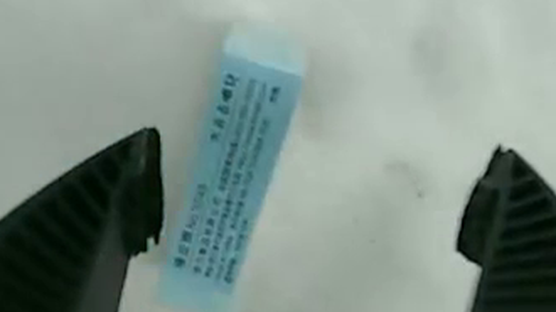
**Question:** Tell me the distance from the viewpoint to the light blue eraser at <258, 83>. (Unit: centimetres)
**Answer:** 14.3 centimetres

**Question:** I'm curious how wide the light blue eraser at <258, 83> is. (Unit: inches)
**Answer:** 0.6 inches

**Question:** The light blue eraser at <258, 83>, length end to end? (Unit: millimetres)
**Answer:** 63 millimetres

